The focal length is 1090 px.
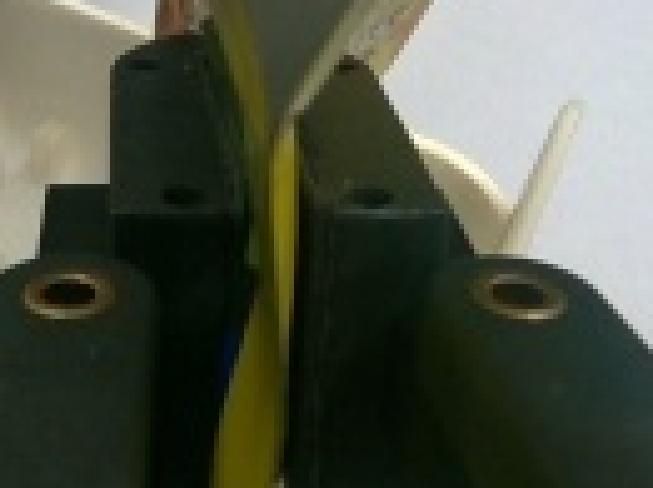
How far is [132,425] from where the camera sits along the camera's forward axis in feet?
0.217

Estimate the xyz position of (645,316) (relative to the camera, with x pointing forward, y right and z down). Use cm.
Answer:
(26.2, 7.1, 1.6)

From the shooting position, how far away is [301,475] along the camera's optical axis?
0.089 metres

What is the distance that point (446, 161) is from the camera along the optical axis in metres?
0.214

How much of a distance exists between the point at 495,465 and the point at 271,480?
0.085ft

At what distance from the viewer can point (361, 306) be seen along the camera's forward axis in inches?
3.37

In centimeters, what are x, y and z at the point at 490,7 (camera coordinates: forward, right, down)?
(34.2, 4.9, -7.4)

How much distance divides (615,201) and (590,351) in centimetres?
22.0

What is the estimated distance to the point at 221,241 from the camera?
3.46 inches

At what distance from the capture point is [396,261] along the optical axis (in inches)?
3.37

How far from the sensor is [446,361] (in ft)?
0.252

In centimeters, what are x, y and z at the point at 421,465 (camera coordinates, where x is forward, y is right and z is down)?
(8.5, 0.7, 1.7)

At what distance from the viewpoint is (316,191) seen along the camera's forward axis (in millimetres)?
85

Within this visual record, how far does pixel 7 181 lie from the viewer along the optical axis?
26.4 cm

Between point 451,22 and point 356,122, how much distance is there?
24.5 centimetres
